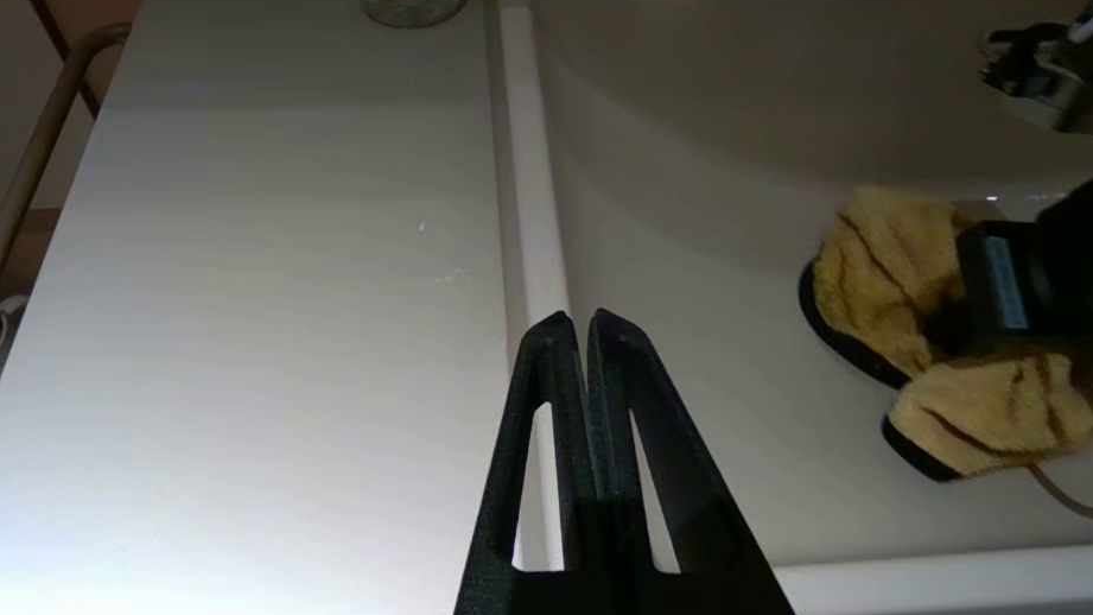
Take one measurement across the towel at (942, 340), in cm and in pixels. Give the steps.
Physical size ~ 16.9 cm
Edges: (823, 243), (1076, 450)
Apparent size = sqrt((1076 - 823)**2 + (450 - 243)**2) = 327 px
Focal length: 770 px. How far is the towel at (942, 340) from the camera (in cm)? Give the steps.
Distance = focal length * physical size / apparent size = 770 * 16.9 / 327 = 39.8 cm
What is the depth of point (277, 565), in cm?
33.2
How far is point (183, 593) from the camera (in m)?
0.326
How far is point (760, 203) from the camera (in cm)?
52.2
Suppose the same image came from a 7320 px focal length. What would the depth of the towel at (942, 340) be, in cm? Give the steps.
Distance = focal length * physical size / apparent size = 7320 * 16.9 / 327 = 378.3 cm
